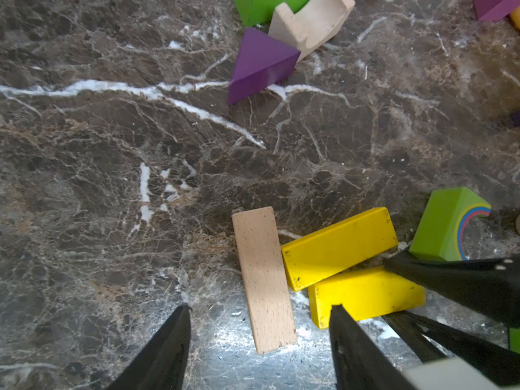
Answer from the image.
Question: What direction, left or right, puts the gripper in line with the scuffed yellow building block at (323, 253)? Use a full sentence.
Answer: Relative to my fingers, the scuffed yellow building block at (323, 253) is on my right.

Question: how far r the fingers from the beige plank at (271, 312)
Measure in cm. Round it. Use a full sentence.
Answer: The straight-line distance between the gripper tips and the beige plank at (271, 312) is 6cm.

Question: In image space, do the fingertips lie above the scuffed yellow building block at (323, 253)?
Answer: No.

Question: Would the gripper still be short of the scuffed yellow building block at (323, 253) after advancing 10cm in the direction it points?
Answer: No

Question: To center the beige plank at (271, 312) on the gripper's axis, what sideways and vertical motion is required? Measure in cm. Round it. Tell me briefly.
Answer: You'd move 1cm to the right and 5cm down.

